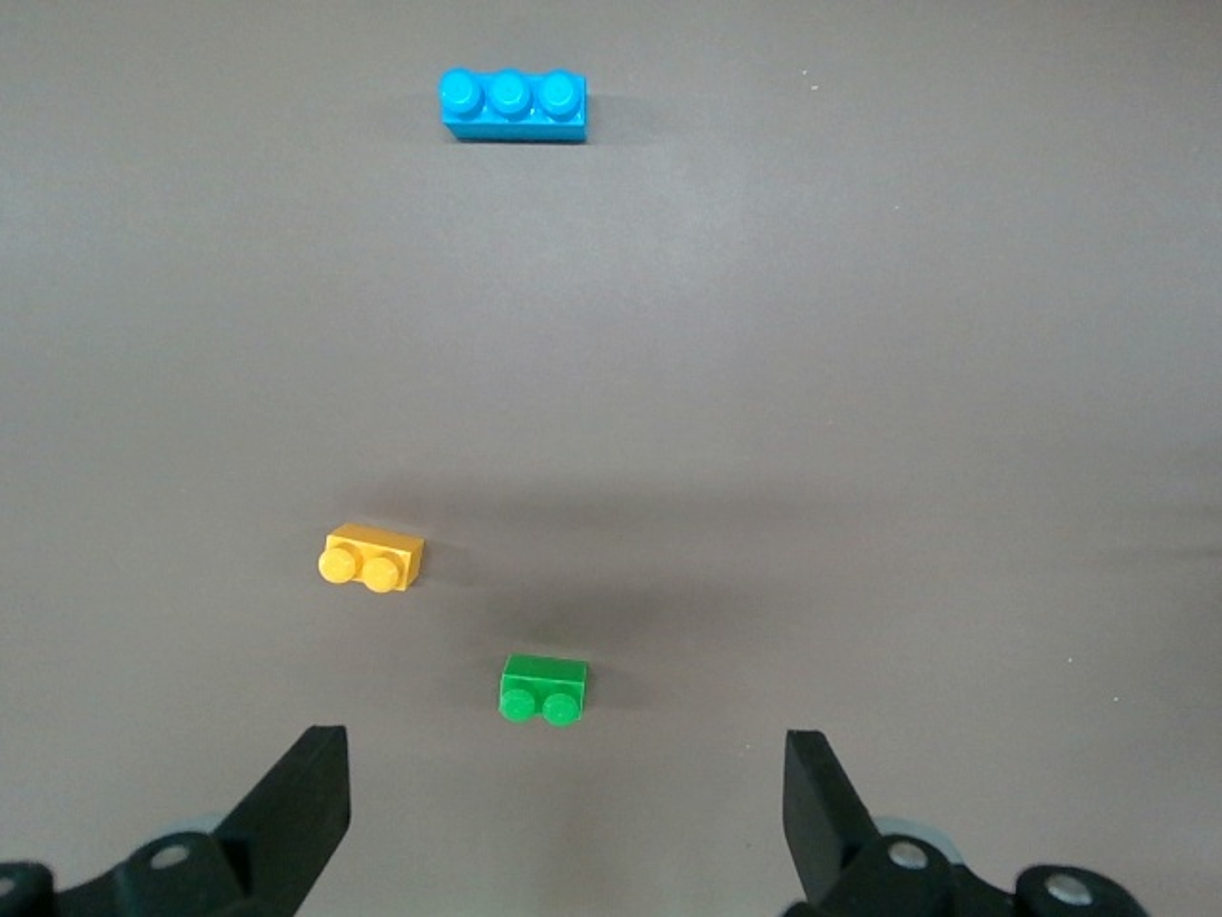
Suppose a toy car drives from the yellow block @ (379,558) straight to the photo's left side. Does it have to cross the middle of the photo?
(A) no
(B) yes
A
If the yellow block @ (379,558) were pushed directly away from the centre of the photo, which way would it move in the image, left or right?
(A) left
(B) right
A
